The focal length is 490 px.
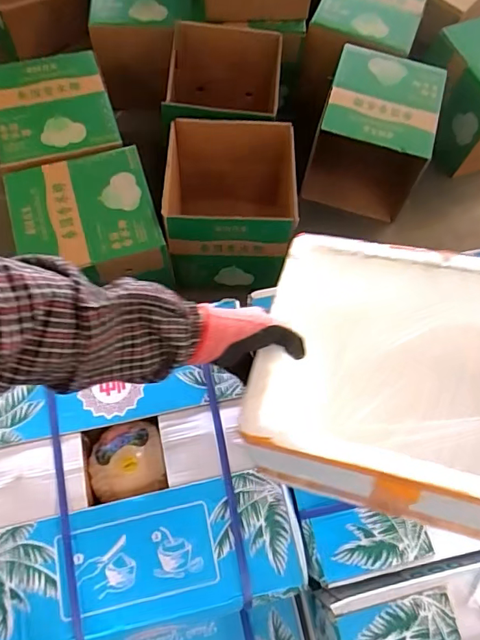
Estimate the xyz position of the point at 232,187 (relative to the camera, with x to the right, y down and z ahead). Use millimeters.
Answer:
(-20, -352, 1302)

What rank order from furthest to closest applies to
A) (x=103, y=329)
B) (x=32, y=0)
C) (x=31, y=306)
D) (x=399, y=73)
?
(x=32, y=0) → (x=399, y=73) → (x=103, y=329) → (x=31, y=306)

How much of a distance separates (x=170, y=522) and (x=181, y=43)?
1165 mm

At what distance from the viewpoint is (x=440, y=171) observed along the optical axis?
4.828 ft

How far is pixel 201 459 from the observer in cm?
72.1

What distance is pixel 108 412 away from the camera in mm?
746

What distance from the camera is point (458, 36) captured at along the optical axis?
1.266m

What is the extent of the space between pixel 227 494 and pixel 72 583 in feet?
0.781

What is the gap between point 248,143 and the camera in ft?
3.802

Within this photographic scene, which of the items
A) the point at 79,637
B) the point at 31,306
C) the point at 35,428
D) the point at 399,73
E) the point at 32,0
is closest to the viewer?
the point at 31,306

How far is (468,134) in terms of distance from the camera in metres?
1.323

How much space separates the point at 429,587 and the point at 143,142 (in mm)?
1456

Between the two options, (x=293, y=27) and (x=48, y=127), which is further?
(x=293, y=27)

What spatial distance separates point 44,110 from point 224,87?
546 mm

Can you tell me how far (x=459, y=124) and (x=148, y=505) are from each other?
1.241 m

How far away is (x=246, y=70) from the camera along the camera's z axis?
4.393ft

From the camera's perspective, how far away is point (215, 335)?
468 millimetres

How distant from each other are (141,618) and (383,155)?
1051mm

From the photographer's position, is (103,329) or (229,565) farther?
(229,565)

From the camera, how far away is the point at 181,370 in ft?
2.500

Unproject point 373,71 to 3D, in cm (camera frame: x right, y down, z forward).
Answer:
(33.9, -62.9, 123.8)

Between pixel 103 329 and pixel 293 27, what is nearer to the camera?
pixel 103 329

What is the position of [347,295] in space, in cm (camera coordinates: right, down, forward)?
(12.6, -2.9, 57.3)
